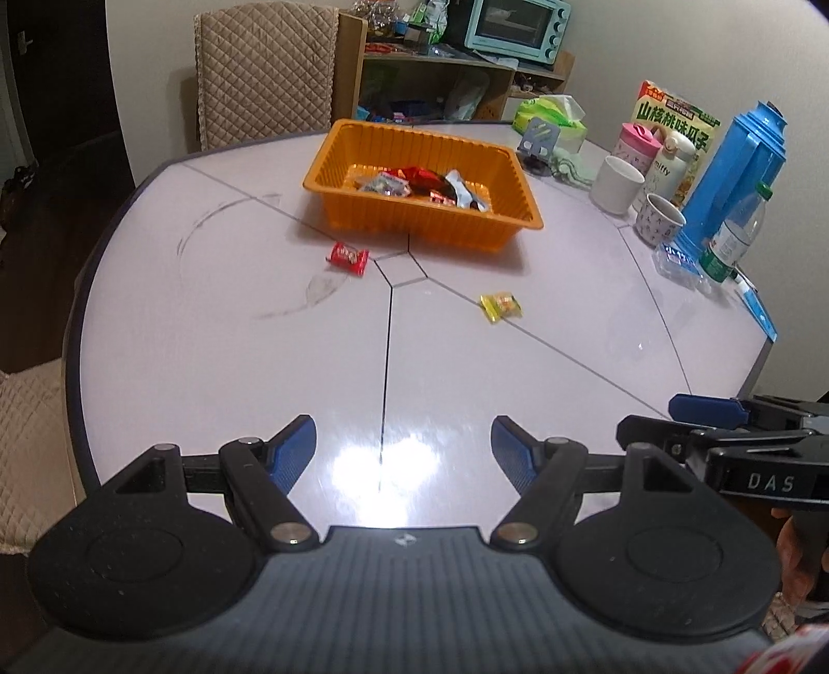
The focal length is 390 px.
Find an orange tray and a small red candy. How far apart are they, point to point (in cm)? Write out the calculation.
Orange tray: at (355, 148), depth ≈ 54.1 cm
Small red candy: at (343, 256), depth ≈ 40.6 cm
Gap across the image ≈ 19.6 cm
Depth gap = 54.1 − 40.6 = 13.5 cm
Distance = √(gap across the image² + depth gap²) = √(19.6² + 13.5²) = 23.8 cm
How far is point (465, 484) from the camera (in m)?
0.294
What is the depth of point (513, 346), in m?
0.390
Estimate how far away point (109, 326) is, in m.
0.320
